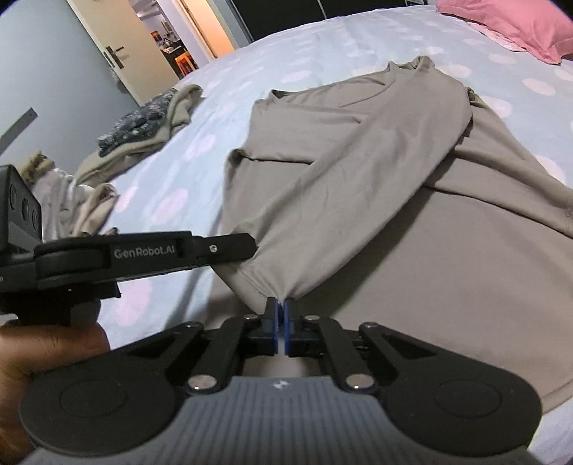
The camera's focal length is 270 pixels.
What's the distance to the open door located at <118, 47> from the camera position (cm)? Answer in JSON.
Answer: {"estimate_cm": 141.4}
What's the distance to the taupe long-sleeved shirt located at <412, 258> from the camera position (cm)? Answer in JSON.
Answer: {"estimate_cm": 18.3}
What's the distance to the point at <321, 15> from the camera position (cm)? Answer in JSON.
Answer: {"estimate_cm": 164.7}
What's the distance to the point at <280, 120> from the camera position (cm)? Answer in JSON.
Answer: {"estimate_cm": 38.8}
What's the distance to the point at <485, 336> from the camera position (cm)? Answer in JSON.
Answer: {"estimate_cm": 12.8}
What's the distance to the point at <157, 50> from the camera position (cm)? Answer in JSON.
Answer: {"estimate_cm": 187.3}
